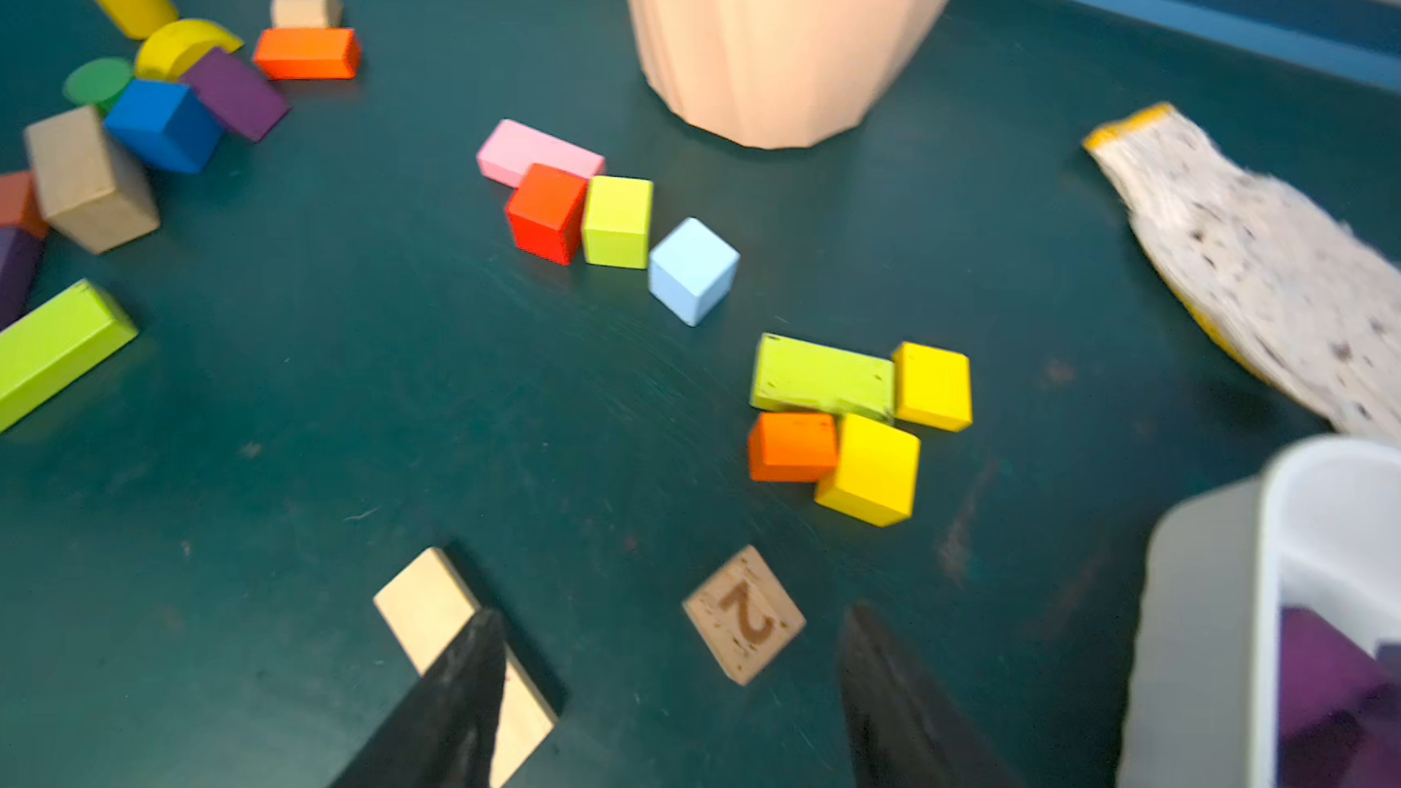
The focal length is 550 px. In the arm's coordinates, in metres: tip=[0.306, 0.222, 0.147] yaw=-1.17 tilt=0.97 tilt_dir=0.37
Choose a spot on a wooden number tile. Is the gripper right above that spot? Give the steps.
Wooden number tile: at (744, 612)
Where the gripper would land: (643, 653)
Error right in the image: about 0.035 m
Error up in the image: about 0.012 m
Image right, in the arm's axes = (cos(yaw), sin(yaw)) = (cos(-1.17), sin(-1.17)) = (0.390, -0.921)
Image up, in the arm's axes = (-sin(yaw), cos(yaw)) = (0.921, 0.390)
Move = error right * image right + error up * image up = 0.035 * (0.390, -0.921) + 0.012 * (0.921, 0.390) = (0.025, -0.028) m
New position = tip + move = (0.306, 0.222) + (0.025, -0.028) = (0.331, 0.194) m
Distance to move = sqrt(0.025^2 + (-0.028)^2) = 0.038 m
Lined up (within 0.02 m)? 0.038 >= 0.02, so no
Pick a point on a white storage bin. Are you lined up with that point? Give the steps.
White storage bin: at (1199, 635)
Where the gripper would land: (643, 653)
Error right in the image: about 0.186 m
Error up in the image: about 0.007 m
Image right, in the arm's axes = (cos(yaw), sin(yaw)) = (cos(-1.17), sin(-1.17)) = (0.390, -0.921)
Image up, in the arm's axes = (-sin(yaw), cos(yaw)) = (0.921, 0.390)
Move = error right * image right + error up * image up = 0.186 * (0.390, -0.921) + 0.007 * (0.921, 0.390) = (0.079, -0.169) m
New position = tip + move = (0.306, 0.222) + (0.079, -0.169) = (0.385, 0.053) m
Distance to move = sqrt(0.079^2 + (-0.169)^2) = 0.187 m
Lined up (within 0.02 m)? 0.187 >= 0.02, so no
